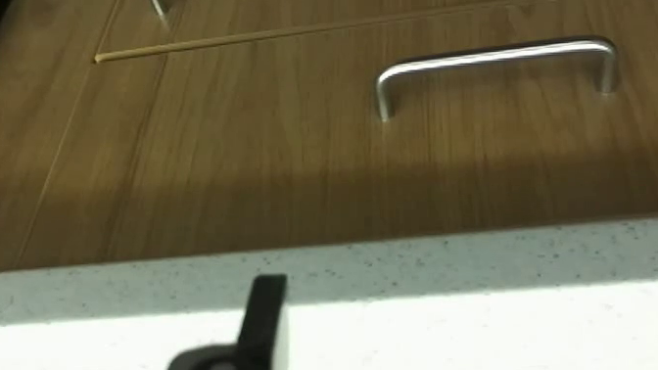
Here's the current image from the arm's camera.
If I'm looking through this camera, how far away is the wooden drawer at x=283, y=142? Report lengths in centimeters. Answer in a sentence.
The wooden drawer at x=283, y=142 is at a depth of 34.6 centimeters.
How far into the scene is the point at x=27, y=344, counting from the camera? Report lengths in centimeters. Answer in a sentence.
The camera is separated from the point at x=27, y=344 by 30.1 centimeters.
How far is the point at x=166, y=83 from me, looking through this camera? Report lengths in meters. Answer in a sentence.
From the viewpoint of this photo, the point at x=166, y=83 is 0.396 meters away.
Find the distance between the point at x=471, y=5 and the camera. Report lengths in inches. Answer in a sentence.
The range from the camera to the point at x=471, y=5 is 15.3 inches.
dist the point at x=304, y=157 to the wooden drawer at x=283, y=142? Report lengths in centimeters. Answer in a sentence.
The vector from the point at x=304, y=157 to the wooden drawer at x=283, y=142 has a length of 1.6 centimeters.
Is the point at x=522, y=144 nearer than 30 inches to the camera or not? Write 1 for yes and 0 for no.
1
